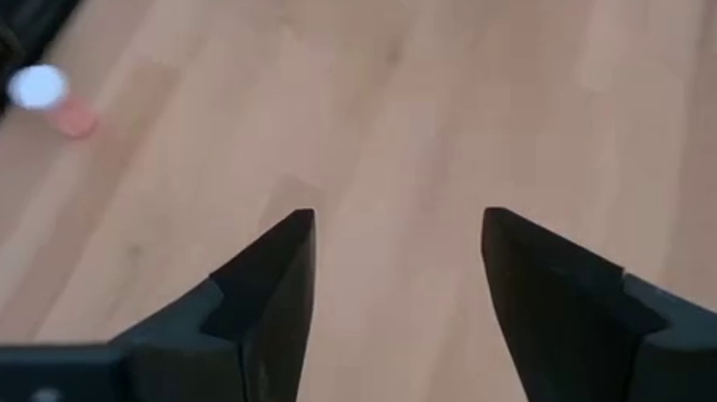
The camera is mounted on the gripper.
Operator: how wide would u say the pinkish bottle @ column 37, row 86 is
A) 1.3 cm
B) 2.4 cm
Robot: B
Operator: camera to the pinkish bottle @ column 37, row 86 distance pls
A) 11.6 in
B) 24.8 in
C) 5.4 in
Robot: A
